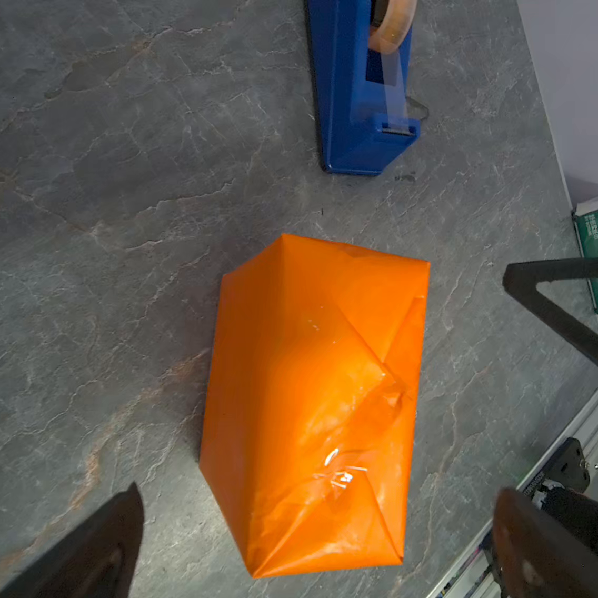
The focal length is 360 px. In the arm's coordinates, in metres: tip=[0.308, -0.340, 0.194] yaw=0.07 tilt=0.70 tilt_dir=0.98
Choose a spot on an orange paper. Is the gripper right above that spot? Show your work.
Orange paper: pixel (322, 306)
Where the gripper would land: (237, 451)
Gap right in the image ~ 0.032 m
Gap up in the image ~ 0.057 m
Image right, in the arm's axes = (cos(yaw), sin(yaw)) = (cos(0.07), sin(0.07)) = (0.998, 0.070)
Image up, in the arm's axes = (-sin(yaw), cos(yaw)) = (-0.070, 0.998)
Move = gap right * image right + gap up * image up = 0.032 * (0.998, 0.070) + 0.057 * (-0.070, 0.998) = (0.028, 0.059) m
Goal = tip + move = (0.308, -0.340) + (0.028, 0.059) = (0.336, -0.281) m
Length of the move = sqrt(0.028**2 + 0.059**2) = 0.065 m
Lined up (within 0.02 m)? 0.065 >= 0.02, so no
